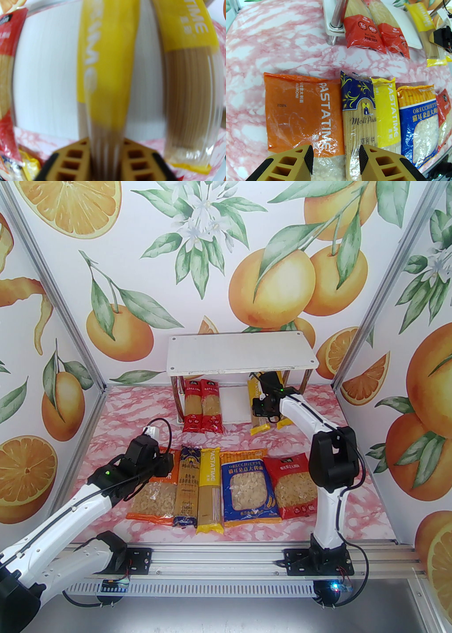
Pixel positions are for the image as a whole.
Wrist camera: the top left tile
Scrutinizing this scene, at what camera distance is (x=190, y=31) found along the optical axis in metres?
0.081

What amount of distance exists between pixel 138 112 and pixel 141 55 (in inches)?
2.51

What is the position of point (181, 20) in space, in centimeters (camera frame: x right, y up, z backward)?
(7.7, 6.6, -8.5)

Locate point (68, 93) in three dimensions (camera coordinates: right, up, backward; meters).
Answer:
(-0.043, -0.010, -0.134)

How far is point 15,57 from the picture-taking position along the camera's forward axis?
14.6 cm

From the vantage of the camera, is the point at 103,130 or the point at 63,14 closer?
the point at 103,130

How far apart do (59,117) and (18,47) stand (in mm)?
140

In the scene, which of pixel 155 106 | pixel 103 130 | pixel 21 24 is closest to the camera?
pixel 103 130

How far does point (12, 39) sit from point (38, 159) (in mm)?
265

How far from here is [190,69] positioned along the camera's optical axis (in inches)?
3.34

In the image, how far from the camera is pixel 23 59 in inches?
5.71

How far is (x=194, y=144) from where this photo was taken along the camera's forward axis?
0.070m

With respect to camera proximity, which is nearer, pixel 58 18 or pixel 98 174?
pixel 98 174

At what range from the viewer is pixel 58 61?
13.7cm

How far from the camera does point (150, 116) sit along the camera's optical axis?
0.122 metres

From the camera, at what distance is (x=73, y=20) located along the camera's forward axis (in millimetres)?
138

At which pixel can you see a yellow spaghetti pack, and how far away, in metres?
[107, 53], 0.060 metres

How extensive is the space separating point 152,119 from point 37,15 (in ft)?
0.770
